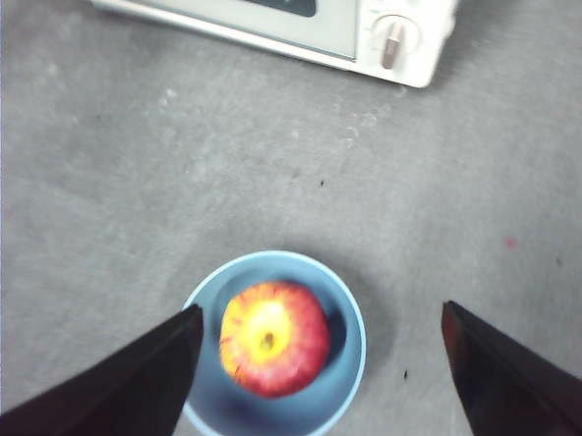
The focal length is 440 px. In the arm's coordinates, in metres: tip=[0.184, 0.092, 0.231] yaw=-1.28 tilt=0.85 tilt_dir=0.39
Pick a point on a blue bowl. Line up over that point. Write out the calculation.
Blue bowl: pixel (237, 418)
Going straight down, the gripper lands at: (349, 383)
Offset right in the image ≈ -0.072 m
Offset up in the image ≈ -0.019 m
Image right, in the arm's axes = (cos(yaw), sin(yaw)) = (cos(-1.28), sin(-1.28)) = (0.287, -0.958)
Image up, in the arm's axes = (-sin(yaw), cos(yaw)) = (0.958, 0.287)
Move = offset right × image right + offset up × image up = -0.072 × (0.287, -0.958) + (-0.019) × (0.958, 0.287) = (-0.039, 0.064) m
Target = tip + move = (0.184, 0.092) + (-0.039, 0.064) = (0.145, 0.156) m
Length of the move = √((-0.039)² + 0.064²) = 0.075 m
Already lined up (within 0.02 m)? 0.075 ≥ 0.02, so no
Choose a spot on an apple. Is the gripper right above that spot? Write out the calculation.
Apple: pixel (273, 345)
Going straight down, the gripper lands at: (349, 383)
Offset right in the image ≈ -0.044 m
Offset up in the image ≈ 0.020 m
Image right, in the arm's axes = (cos(yaw), sin(yaw)) = (cos(-1.28), sin(-1.28)) = (0.287, -0.958)
Image up, in the arm's axes = (-sin(yaw), cos(yaw)) = (0.958, 0.287)
Move = offset right × image right + offset up × image up = -0.044 × (0.287, -0.958) + 0.020 × (0.958, 0.287) = (0.007, 0.048) m
Target = tip + move = (0.184, 0.092) + (0.007, 0.048) = (0.191, 0.140) m
Length of the move = √(0.007² + 0.048²) = 0.049 m
Lined up (within 0.02 m)? 0.049 ≥ 0.02, so no
